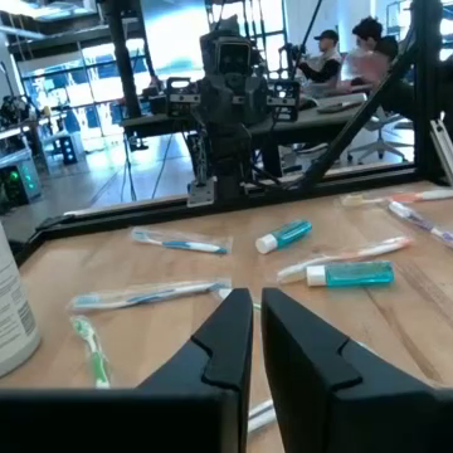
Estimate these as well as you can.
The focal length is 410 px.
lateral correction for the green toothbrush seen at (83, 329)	left
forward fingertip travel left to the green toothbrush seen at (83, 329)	0.28 m
